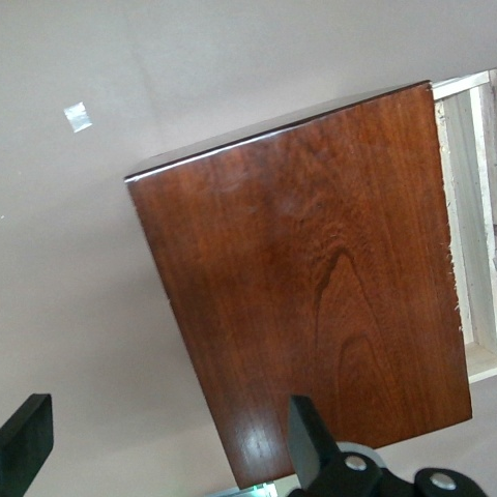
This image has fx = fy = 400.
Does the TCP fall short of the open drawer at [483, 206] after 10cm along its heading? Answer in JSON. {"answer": true}
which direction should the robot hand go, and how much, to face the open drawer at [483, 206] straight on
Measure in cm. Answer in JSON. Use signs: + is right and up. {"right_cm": 29.6, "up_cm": 8.8}
